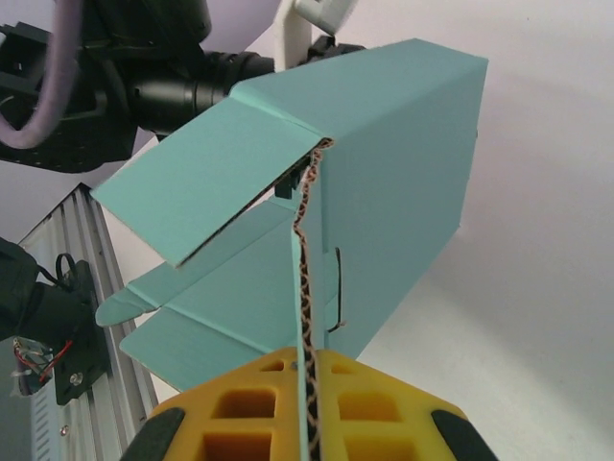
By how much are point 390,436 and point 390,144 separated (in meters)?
0.11

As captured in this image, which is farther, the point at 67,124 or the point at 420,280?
the point at 420,280

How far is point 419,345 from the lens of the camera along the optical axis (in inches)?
10.65

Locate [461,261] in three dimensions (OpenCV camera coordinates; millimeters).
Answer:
(117, 25, 287)

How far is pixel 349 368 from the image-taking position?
0.08 m

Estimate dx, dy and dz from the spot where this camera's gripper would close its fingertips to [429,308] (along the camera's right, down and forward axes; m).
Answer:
(0.089, 0.023, 0.186)

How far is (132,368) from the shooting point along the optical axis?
0.40 meters

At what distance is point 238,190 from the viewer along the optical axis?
4.26 inches

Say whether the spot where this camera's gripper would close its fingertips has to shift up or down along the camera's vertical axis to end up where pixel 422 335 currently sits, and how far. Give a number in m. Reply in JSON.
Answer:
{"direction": "down", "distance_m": 0.042}

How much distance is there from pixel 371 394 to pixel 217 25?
28.52 inches

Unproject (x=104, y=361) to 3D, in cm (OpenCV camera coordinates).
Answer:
(-22.3, 14.3, 40.4)

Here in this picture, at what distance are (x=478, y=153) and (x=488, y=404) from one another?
8.06 inches

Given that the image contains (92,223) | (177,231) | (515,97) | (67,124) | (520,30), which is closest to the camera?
(177,231)

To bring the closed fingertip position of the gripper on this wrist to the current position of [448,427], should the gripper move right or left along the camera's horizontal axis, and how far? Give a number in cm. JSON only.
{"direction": "right", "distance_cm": 2.1}

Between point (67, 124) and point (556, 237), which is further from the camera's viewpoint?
point (556, 237)

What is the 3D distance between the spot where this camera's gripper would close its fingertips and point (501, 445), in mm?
192

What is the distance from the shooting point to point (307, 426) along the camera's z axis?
60 millimetres

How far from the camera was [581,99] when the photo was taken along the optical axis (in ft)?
1.01

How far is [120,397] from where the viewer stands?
37.6 centimetres

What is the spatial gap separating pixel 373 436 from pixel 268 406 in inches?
0.91

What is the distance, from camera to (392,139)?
0.14 meters

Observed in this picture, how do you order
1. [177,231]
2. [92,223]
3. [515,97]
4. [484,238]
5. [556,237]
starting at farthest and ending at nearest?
[92,223] → [515,97] → [484,238] → [556,237] → [177,231]

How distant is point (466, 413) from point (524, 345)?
2.25 inches

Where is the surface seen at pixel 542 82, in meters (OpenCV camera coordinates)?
(0.210, -0.133, 0.334)

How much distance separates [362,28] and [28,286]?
1.695 ft

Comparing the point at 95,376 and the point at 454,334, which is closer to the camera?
the point at 454,334

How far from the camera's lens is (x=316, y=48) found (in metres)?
0.22
